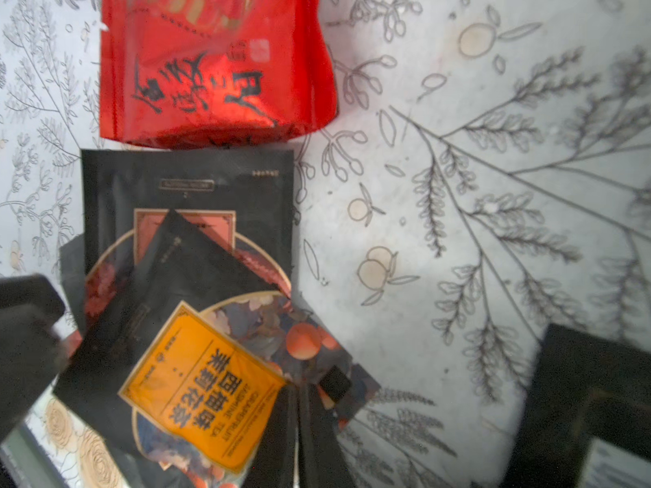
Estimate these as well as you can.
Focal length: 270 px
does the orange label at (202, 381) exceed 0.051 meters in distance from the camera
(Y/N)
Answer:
Y.
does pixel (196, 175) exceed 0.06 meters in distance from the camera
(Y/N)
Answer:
Y.
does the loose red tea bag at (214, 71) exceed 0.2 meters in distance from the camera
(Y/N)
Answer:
N.
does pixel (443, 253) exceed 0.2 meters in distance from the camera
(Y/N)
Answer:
N.
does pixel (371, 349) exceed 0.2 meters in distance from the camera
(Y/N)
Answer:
N.
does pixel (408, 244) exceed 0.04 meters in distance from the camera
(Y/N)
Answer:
Y.
